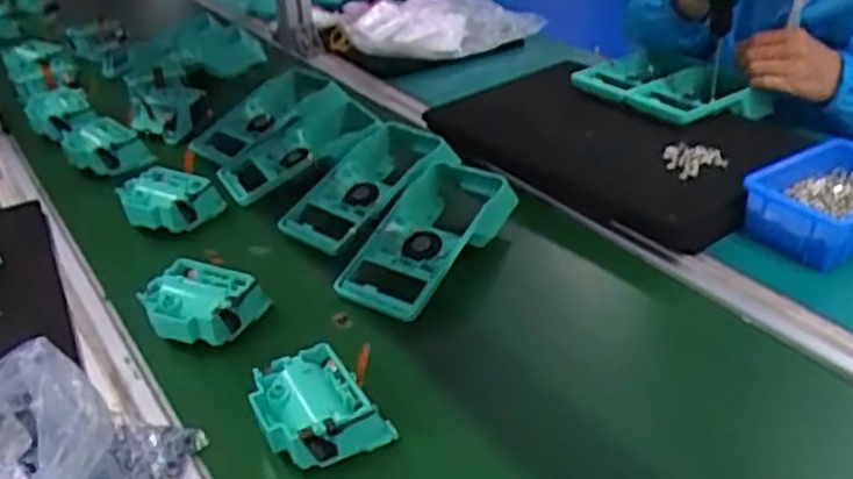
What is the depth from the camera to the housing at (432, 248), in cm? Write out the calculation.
Edges: (489, 171), (361, 305)
Physical size parallel to the image plane ≈ 16.5 cm
Apparent size = √((489 - 361)² + (305 - 171)²) = 185 px
Focal length ≈ 780 px
Depth = focal length · physical size / apparent size = 780 · 16.5 / 185 = 69.6 cm
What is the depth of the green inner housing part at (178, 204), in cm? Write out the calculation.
Edges: (119, 201), (225, 201)
Physical size parallel to the image plane ≈ 10.3 cm
Apparent size = 225 - 119 = 106 px
Depth = focal length · physical size / apparent size = 780 · 10.3 / 106 = 75.8 cm
